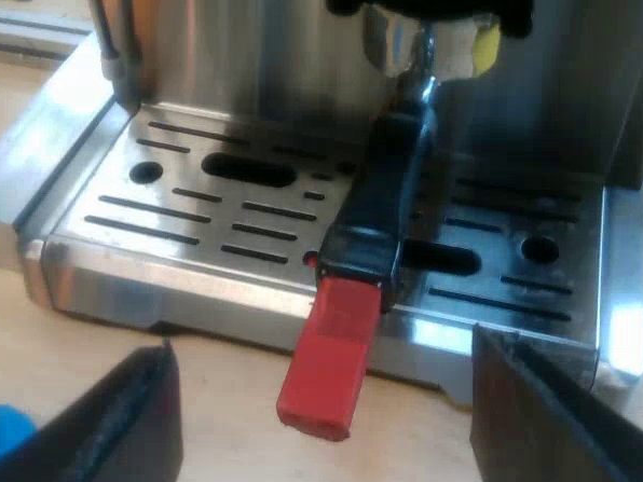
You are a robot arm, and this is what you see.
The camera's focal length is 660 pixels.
Q: How much distance separates the camera from the slotted drip tray at (x=188, y=215) (mm)? Reply in plain English.
A: Depth: 366 mm.
Q: Depth of the steam wand at (x=107, y=37) from the viewer (mm)? Reply in plain English.
A: Maybe 384 mm.
Q: How far away does the metal holder at (x=409, y=42) sit from the point where this was shot (mm)? Reply in plain English.
A: About 273 mm.
Q: Is the spot at (x=508, y=281) farther from the camera than the spot at (x=177, y=51)?
A: No
Q: how far the slotted drip tray at (x=188, y=215) from the spot at (x=508, y=281)
[mm] Reply in plain English.
A: 175 mm or so.
Q: So how far away from us is the spot at (x=257, y=329) in this picture (mm)? Reply in plain English.
A: Its depth is about 333 mm.
Q: What's the range from the camera to the spot at (x=504, y=260) (mm)? Reply in plain English.
A: It's 340 mm away.
